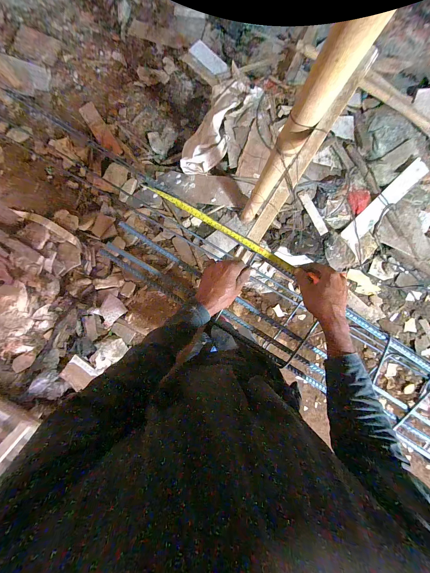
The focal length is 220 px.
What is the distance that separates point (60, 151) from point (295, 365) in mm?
1773

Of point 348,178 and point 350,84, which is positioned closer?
point 350,84

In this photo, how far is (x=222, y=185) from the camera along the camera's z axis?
4.331 feet

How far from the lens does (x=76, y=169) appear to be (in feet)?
4.587

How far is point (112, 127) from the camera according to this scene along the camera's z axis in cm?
140.6

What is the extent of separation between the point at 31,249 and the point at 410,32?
2380 mm

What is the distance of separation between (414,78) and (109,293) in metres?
2.147

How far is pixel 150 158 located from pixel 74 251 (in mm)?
751

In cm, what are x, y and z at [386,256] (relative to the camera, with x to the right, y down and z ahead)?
(101.4, -17.8, 132.4)

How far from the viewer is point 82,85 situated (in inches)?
54.08

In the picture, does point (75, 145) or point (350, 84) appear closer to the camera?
point (350, 84)

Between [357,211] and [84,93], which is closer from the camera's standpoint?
[357,211]

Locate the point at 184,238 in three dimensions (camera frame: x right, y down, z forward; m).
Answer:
(-0.190, -0.298, 1.395)

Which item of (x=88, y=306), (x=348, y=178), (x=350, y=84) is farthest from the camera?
(x=88, y=306)

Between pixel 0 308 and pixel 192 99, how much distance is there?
5.552 feet

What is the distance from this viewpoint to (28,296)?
130.6 centimetres

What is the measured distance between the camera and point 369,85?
1318 millimetres

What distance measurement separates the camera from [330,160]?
3.993ft

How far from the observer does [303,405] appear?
1.605 feet

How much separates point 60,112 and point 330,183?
1.678 metres

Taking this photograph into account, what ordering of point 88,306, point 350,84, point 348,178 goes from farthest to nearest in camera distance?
point 88,306 > point 348,178 > point 350,84

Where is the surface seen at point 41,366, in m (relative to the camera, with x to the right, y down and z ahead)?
(-1.003, 0.464, 1.296)

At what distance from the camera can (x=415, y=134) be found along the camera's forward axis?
52.14 inches
